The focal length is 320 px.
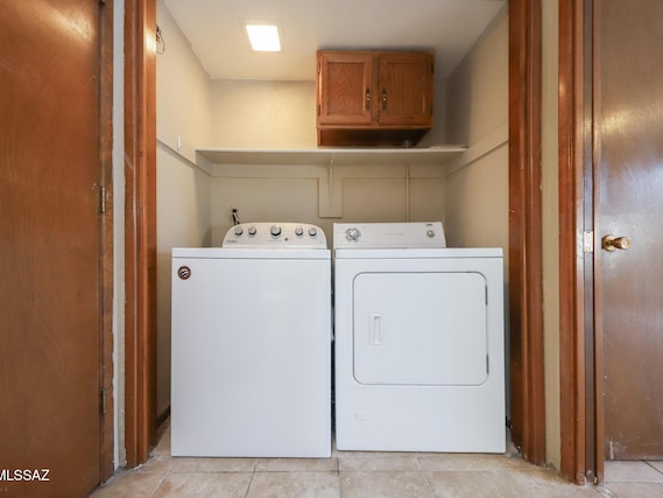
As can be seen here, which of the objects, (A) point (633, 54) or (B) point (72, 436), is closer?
(B) point (72, 436)

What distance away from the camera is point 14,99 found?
2.90 feet

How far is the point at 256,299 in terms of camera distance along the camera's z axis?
4.55 feet

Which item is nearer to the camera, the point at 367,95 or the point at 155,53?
the point at 155,53

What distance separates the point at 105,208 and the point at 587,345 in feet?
6.36

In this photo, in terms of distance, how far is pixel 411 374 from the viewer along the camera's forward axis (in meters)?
1.42

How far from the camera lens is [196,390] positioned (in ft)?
4.51

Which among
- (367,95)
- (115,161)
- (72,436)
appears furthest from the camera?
(367,95)

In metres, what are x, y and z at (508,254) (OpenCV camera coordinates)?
(0.83, 0.03, 1.54)

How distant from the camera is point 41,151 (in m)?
0.97

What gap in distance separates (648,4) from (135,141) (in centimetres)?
219

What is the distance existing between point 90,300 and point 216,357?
0.53 m

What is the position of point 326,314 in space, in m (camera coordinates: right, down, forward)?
(-0.02, 0.29, 1.41)

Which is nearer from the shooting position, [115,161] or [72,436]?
[72,436]

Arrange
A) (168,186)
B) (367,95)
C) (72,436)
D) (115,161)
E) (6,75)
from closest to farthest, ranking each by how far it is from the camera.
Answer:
(6,75) → (72,436) → (115,161) → (168,186) → (367,95)

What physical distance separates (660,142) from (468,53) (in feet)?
4.00

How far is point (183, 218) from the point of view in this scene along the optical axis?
187 cm

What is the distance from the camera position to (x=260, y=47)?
80.2 inches

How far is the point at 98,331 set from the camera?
3.96ft

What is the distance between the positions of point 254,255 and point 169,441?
100 centimetres

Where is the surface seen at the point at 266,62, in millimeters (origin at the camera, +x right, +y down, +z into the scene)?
(-458, -1299, 2215)

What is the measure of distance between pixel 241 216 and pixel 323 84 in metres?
1.09

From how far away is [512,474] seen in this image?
133cm
